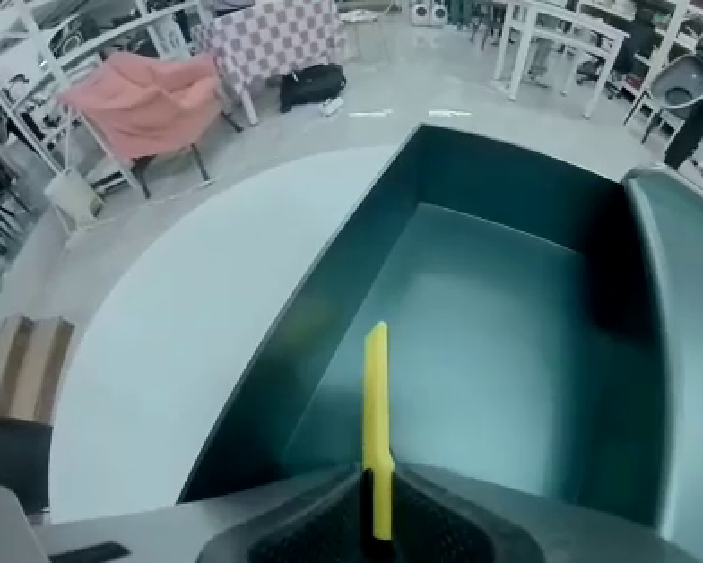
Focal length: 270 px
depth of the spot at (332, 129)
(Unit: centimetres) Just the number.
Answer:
193
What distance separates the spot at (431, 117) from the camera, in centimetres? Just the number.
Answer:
192
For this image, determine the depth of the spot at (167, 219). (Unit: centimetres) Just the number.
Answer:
162
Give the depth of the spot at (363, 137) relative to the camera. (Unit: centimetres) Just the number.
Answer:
182
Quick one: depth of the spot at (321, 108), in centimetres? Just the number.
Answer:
208
